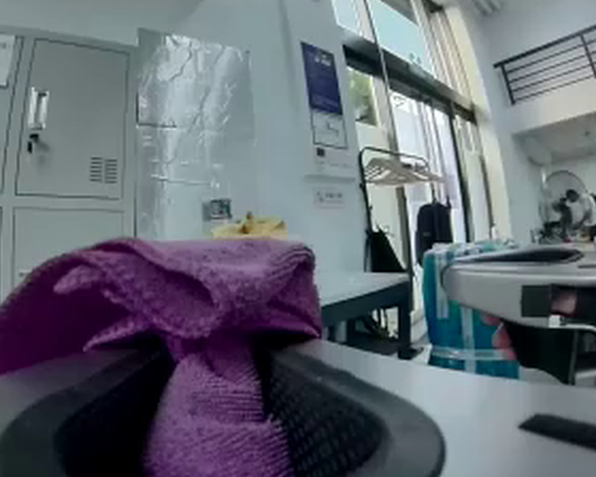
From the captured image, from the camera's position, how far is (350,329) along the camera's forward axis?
6.022 ft

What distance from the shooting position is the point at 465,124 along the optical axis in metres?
4.751

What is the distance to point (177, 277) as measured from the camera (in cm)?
9.6

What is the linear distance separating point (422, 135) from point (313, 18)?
6.922ft

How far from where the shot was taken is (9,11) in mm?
716

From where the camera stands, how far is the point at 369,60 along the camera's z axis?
292.6 centimetres

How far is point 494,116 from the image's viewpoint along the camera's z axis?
5.053 meters

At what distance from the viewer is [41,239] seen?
22.47 inches

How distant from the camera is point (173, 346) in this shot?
0.311 feet

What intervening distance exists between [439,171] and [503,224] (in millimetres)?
1964

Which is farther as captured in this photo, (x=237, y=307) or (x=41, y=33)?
(x=41, y=33)

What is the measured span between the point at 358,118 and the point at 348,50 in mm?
650

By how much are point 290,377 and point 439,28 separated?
6.619 m

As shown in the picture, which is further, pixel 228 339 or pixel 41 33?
pixel 41 33

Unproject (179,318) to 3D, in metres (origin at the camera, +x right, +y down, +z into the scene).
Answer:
(-0.035, 0.025, 0.094)

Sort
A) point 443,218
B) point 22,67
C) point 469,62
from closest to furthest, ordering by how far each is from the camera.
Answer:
point 22,67, point 443,218, point 469,62

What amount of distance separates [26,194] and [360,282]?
1.345 metres

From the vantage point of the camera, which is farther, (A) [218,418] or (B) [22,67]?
(B) [22,67]

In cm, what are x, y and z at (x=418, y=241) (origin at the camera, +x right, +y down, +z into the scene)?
(107.9, 4.4, 297.4)

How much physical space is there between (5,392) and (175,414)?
1.90 inches

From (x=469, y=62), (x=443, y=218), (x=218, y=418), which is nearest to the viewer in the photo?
(x=218, y=418)

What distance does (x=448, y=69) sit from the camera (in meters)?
4.864

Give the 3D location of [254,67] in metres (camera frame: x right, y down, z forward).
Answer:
(-0.201, -0.918, 1.567)
